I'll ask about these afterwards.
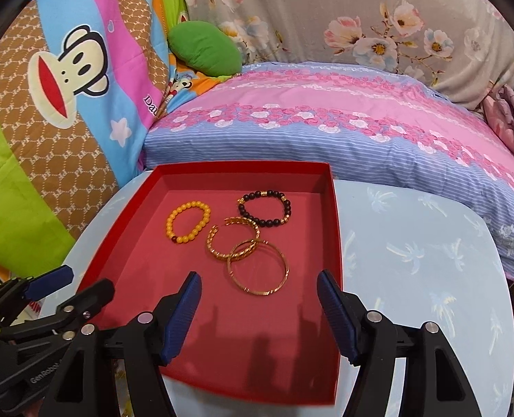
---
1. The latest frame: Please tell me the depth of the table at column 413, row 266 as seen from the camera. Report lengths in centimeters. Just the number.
18
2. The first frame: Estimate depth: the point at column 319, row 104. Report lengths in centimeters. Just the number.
43
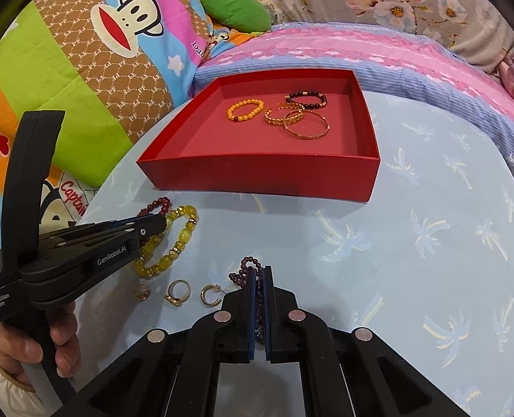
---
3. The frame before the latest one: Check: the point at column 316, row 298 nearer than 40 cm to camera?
Yes.
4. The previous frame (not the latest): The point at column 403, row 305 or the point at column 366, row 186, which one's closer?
point at column 403, row 305
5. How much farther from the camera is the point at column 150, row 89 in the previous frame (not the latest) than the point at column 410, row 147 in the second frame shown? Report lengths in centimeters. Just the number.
23
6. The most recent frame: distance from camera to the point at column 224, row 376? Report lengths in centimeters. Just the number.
11
